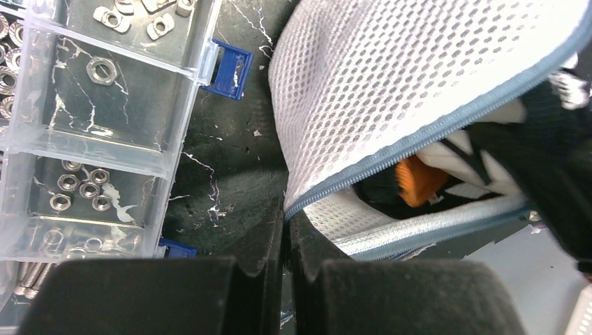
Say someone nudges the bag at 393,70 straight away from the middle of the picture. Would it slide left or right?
right

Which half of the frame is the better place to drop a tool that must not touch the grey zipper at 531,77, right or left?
left

